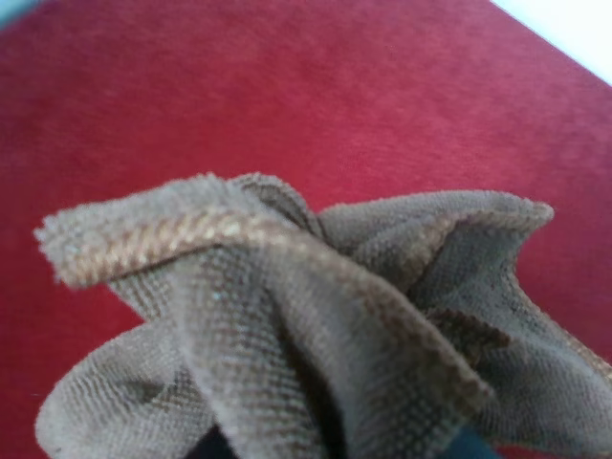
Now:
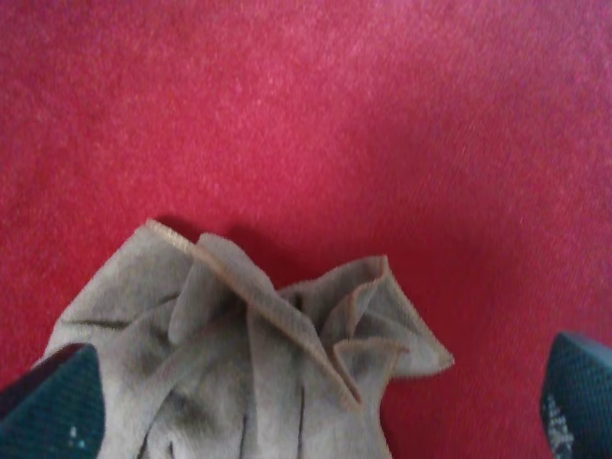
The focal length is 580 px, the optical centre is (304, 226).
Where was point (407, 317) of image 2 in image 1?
out of view
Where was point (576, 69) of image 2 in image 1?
out of view
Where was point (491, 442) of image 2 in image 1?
out of view
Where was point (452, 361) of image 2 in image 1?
out of view
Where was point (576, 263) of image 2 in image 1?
out of view
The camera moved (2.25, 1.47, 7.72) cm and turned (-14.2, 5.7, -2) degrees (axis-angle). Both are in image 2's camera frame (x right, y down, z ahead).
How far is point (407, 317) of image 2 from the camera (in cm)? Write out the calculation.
Same point in image 1: out of view, so can't triangulate
Depth ≈ 29.2 cm
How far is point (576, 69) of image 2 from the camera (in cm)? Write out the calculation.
Same point in image 1: out of view, so can't triangulate
Depth ≈ 37.3 cm
